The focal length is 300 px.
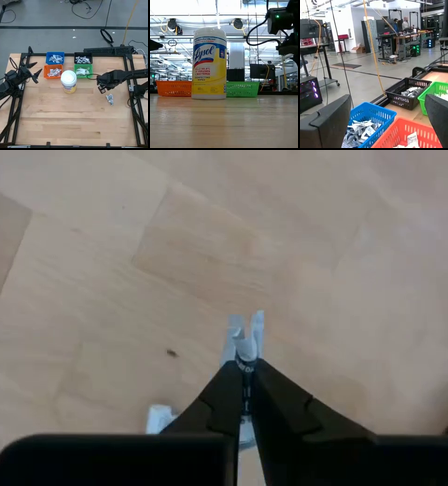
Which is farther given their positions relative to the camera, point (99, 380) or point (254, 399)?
point (99, 380)

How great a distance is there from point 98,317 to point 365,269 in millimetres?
149

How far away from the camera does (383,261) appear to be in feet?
0.564

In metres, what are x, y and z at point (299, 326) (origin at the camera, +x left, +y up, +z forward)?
(-0.043, -0.005, 0.174)

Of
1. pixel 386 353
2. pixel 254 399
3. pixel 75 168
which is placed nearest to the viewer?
pixel 254 399

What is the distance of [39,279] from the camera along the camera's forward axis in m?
0.150

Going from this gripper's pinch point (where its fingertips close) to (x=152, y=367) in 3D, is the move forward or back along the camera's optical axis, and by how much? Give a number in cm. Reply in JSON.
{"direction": "forward", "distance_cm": 5.8}

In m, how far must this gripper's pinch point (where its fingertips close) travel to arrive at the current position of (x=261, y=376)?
0.021

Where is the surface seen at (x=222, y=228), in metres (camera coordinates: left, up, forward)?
(0.001, 0.046, 0.157)

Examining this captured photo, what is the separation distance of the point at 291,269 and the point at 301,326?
3.3 cm

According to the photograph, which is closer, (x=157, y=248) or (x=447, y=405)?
(x=157, y=248)

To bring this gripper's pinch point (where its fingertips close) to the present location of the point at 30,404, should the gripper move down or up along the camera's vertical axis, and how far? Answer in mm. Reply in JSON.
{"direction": "down", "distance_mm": 29}

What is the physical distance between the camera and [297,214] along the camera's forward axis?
0.526 feet

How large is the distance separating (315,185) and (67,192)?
12.4cm

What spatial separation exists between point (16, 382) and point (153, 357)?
0.075 metres

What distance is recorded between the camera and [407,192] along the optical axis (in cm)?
16.3

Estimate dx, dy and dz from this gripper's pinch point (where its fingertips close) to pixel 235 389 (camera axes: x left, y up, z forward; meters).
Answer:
(0.004, 0.000, -0.030)

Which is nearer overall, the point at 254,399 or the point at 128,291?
the point at 254,399

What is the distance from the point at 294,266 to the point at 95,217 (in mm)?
106

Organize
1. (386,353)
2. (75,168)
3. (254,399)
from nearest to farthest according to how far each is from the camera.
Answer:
(254,399) → (75,168) → (386,353)

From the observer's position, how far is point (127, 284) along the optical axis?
156mm

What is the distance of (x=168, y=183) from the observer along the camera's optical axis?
149 millimetres

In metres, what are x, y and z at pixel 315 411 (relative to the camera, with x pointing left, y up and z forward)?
(-0.020, -0.021, 0.067)

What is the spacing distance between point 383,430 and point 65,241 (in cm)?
21.9

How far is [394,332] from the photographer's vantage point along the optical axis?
0.601ft

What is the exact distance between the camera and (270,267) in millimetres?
165

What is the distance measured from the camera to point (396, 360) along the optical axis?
0.188 m
